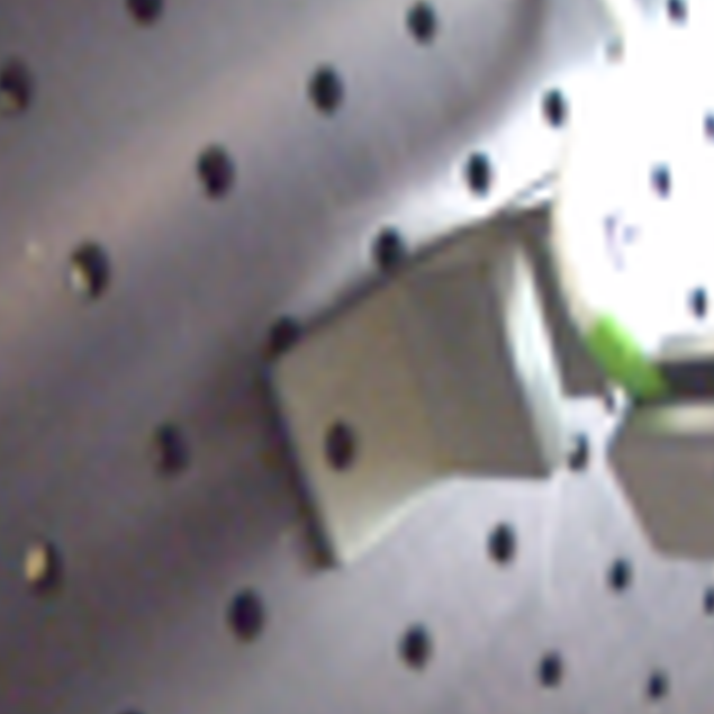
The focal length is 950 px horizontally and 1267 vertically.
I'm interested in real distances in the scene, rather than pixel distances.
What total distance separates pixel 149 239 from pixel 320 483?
0.041 m

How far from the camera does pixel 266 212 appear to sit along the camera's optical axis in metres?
0.157

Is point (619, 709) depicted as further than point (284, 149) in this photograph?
Yes

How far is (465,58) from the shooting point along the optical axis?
0.591 ft

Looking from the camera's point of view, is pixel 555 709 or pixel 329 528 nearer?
pixel 329 528

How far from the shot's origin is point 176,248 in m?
0.149

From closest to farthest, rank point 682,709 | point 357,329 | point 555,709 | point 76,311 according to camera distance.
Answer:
point 76,311 < point 357,329 < point 555,709 < point 682,709

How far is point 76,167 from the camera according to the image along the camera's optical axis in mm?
141

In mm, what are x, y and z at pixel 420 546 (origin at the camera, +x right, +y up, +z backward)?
(11, -26, -171)

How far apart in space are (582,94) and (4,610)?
137 millimetres

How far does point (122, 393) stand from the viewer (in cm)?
14.3

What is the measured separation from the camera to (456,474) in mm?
169

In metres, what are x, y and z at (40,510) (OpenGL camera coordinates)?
(-0.047, -0.017, -0.136)

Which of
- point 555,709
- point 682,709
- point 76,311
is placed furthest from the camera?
point 682,709

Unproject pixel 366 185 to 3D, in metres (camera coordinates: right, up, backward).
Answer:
(0.001, 0.023, -0.168)

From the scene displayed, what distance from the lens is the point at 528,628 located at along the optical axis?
0.604 ft

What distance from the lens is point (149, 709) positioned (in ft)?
0.471

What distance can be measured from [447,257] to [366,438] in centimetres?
3.0

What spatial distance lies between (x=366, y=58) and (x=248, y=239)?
0.113 feet

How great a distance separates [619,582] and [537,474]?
63 mm

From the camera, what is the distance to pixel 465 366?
15.8 cm

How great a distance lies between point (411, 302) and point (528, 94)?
48 mm

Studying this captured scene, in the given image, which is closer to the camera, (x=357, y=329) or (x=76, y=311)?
(x=76, y=311)
